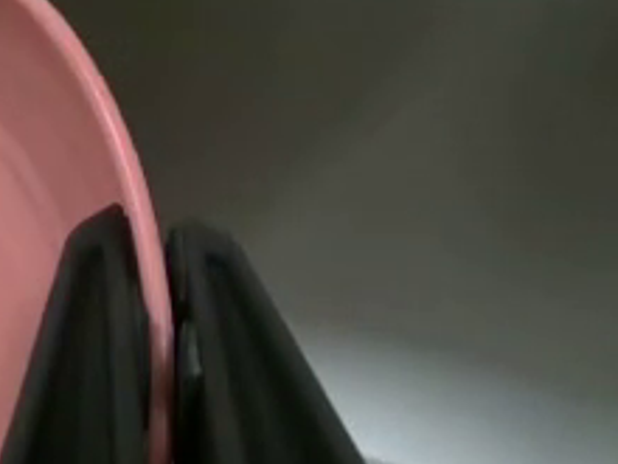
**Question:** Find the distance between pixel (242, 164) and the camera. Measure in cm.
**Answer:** The camera is 64.5 cm from pixel (242, 164).

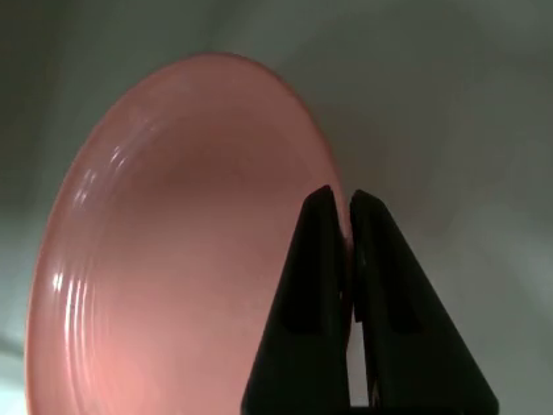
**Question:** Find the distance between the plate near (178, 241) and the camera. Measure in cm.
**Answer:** The camera is 16.9 cm from the plate near (178, 241).

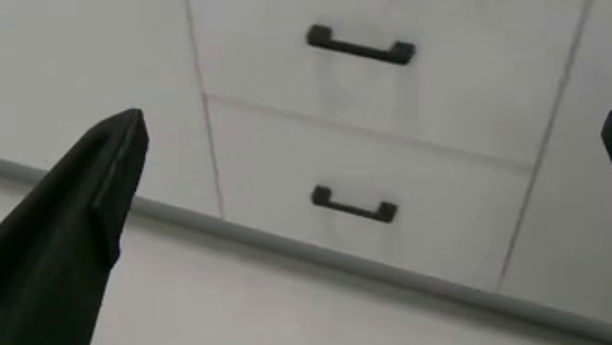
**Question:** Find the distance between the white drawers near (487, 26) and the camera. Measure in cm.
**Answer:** The camera is 51.1 cm from the white drawers near (487, 26).

